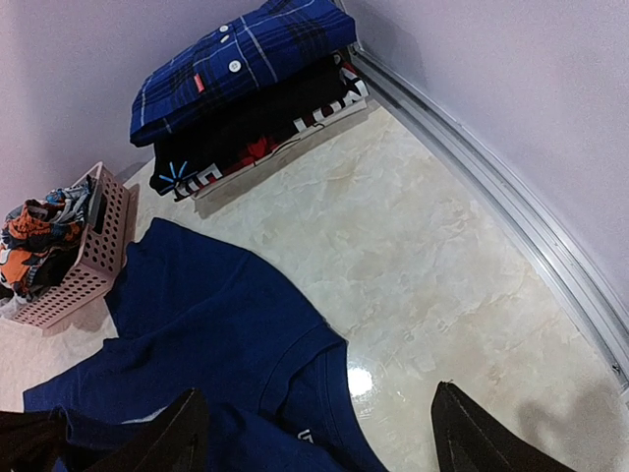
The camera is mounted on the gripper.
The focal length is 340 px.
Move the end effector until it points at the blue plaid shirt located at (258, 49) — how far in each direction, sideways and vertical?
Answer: left: 5.9 cm, up: 13.3 cm
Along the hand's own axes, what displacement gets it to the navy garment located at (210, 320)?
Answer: left: 10.9 cm, down: 13.0 cm, forward: 19.9 cm
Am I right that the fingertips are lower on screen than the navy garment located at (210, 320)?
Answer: yes
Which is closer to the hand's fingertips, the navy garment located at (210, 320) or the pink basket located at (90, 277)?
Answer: the navy garment
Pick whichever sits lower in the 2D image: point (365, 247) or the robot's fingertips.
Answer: the robot's fingertips
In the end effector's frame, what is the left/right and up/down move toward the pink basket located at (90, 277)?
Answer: left: 31.5 cm, down: 13.2 cm
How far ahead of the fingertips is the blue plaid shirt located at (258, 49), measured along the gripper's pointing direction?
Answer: 30.0 cm
